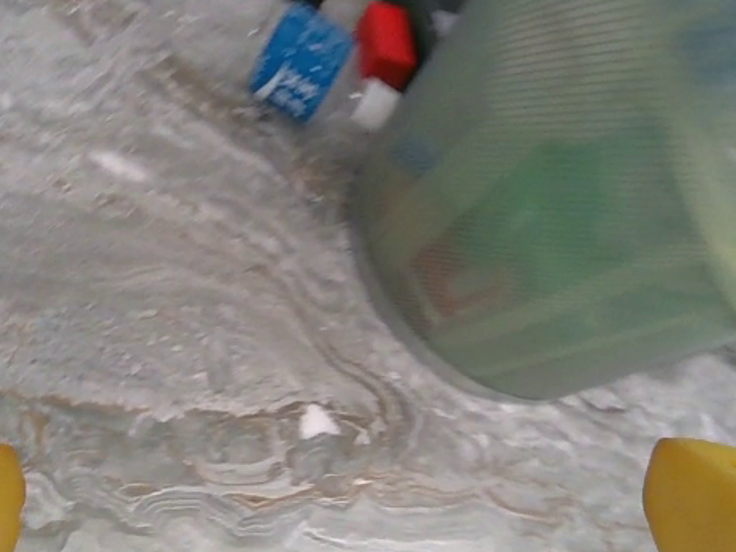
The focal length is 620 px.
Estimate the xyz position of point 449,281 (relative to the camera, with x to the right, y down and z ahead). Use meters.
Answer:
(0.041, 0.002, 0.323)

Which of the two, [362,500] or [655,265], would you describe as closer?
[655,265]

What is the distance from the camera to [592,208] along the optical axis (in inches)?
9.69

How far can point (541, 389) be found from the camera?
1.193ft

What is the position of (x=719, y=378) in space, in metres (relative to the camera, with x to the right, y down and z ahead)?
(0.265, 0.077, 0.493)

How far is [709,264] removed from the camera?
23.0 centimetres

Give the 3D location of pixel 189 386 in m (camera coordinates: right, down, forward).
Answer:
(-0.089, 0.054, 0.305)

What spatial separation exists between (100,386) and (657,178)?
0.820ft

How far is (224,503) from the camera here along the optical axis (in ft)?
0.951

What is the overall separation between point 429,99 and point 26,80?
0.228 metres

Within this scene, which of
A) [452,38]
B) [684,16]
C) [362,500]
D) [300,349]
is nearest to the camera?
[684,16]

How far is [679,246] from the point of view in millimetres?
235

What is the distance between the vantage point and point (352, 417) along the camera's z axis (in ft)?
1.113

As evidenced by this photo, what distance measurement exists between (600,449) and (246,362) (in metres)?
0.234

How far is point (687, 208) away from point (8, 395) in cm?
28.3

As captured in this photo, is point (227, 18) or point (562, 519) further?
point (227, 18)

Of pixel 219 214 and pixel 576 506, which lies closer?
pixel 219 214

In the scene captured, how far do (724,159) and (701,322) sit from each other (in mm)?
101

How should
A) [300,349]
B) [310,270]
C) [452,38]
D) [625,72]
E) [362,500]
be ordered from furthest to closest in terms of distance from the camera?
[310,270] → [300,349] → [362,500] → [452,38] → [625,72]

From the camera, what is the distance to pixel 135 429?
0.936 ft

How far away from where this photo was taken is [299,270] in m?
0.364

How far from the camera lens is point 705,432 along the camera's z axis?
46.0 cm

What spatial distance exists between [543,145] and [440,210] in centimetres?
7.1
